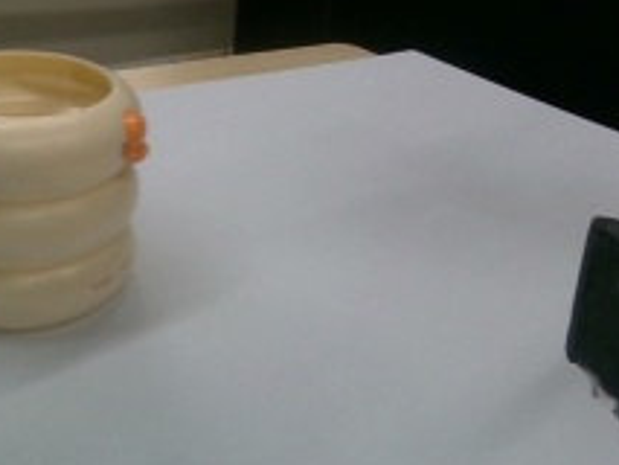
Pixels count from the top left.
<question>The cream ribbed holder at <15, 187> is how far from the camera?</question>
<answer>About 8.5 inches</answer>
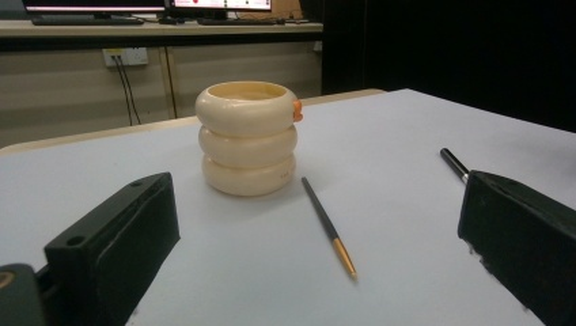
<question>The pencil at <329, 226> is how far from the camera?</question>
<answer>About 10.1 inches</answer>
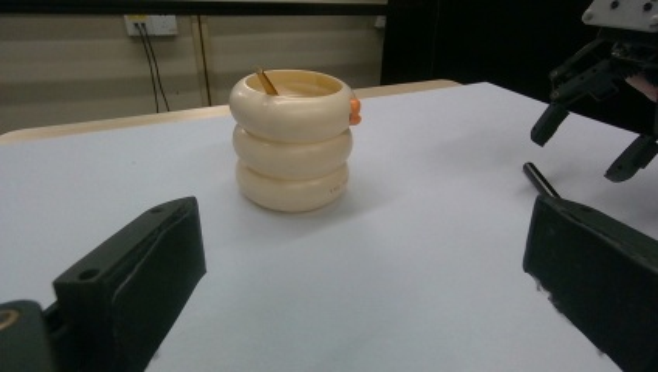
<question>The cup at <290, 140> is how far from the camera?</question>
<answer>About 9.6 inches</answer>
